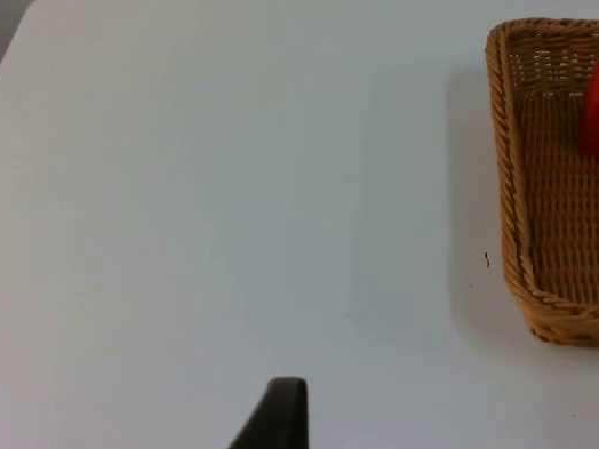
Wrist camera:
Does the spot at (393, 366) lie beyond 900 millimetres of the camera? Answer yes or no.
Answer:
No
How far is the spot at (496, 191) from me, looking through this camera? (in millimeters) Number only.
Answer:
545
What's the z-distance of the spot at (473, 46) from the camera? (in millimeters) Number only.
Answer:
673
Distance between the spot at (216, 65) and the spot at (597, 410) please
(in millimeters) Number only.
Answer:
449
